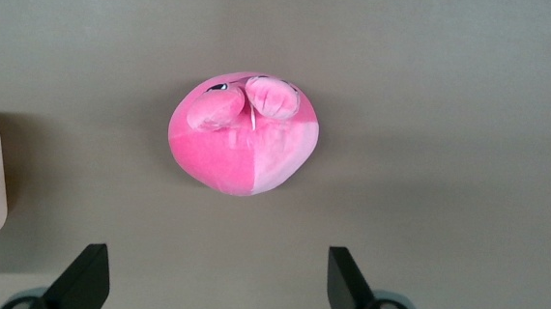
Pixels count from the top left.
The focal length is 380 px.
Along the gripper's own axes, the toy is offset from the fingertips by 0.9 centimeters right, 2.1 centimeters up and 22.7 centimeters forward.
